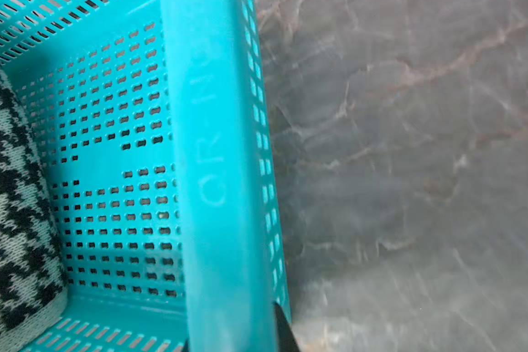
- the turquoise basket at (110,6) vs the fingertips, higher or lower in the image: higher
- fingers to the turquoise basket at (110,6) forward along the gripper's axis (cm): 13.9
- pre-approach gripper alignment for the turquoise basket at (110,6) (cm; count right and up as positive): (-8.1, 7.4)
